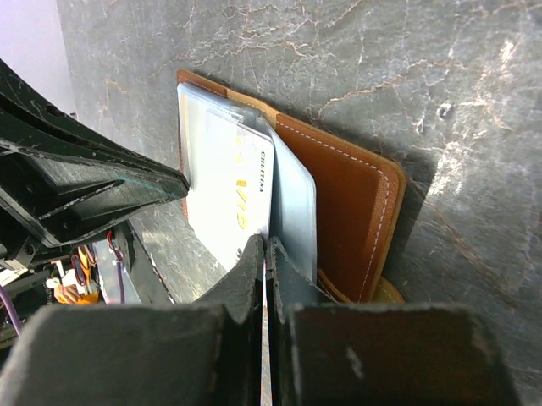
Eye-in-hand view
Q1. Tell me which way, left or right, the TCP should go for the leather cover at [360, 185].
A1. Right.

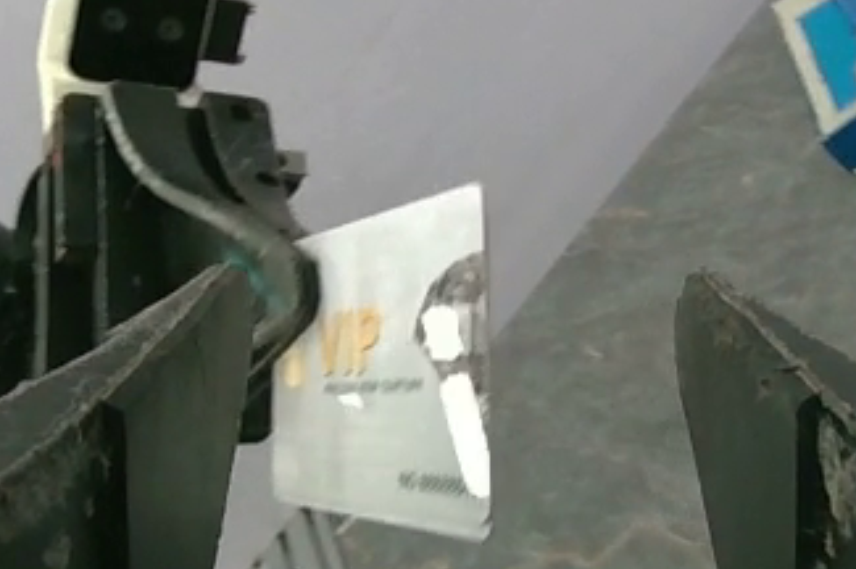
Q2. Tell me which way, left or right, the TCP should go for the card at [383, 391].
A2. Left.

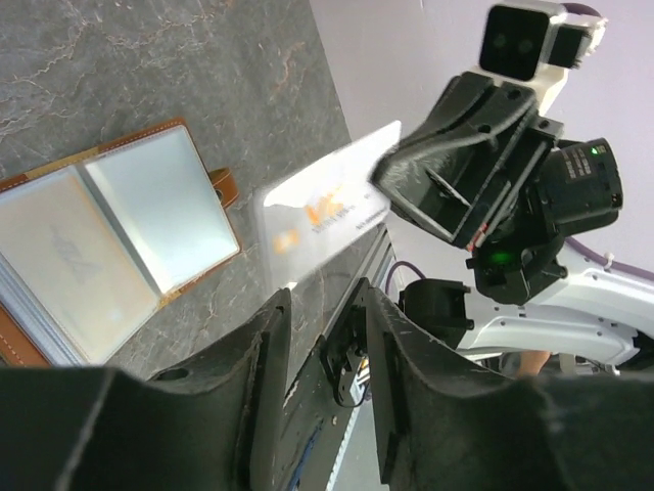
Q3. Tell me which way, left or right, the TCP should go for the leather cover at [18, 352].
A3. Left.

